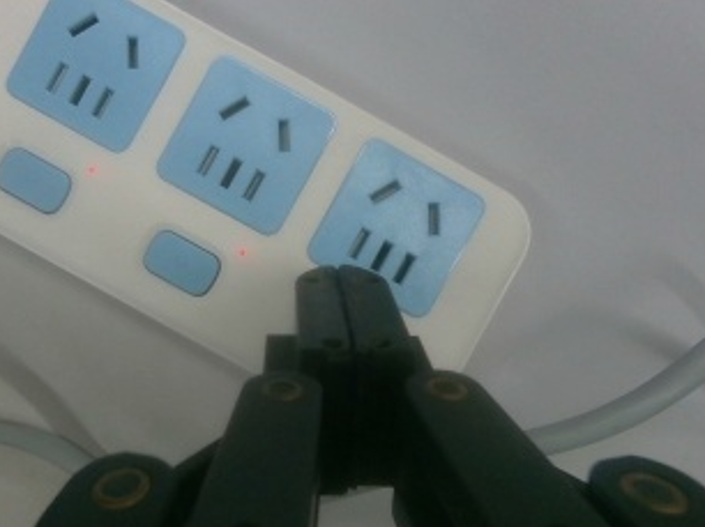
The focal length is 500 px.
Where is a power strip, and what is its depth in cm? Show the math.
Location: (125, 141)
Edge pixels: (117, 298), (254, 50)
Size in pixels = √((254 - 117)² + (298 - 50)²) = 283 px
Physical size ≈ 7.0 cm
Distance = focal length × physical size / size in pixels = 500 × 7.0 / 283 = 12.4 cm
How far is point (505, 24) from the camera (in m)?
0.152
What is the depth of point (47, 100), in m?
0.121
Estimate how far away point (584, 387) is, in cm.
15.6
